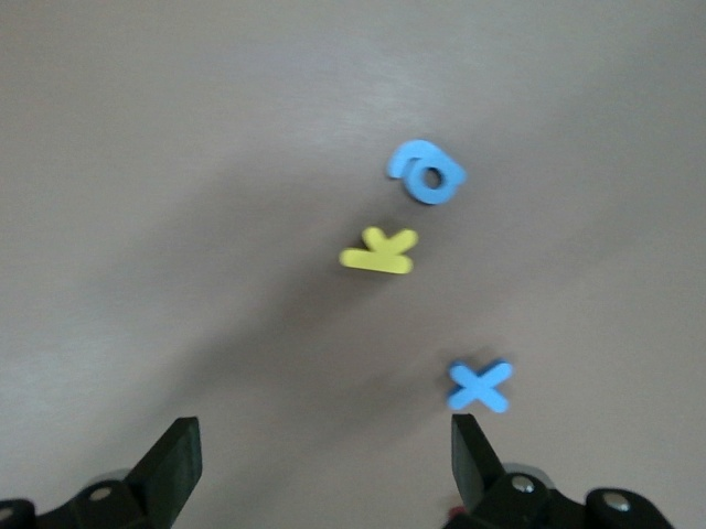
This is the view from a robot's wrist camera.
In a NumPy image array indexed as img[row, col] with row 0 at the top, is the row index of the blue cross smaller than that of the blue letter?
Answer: no
Between saying the blue cross is on the photo's right and saying it is on the photo's left, which is the mistake, the first or the second?
Answer: the second
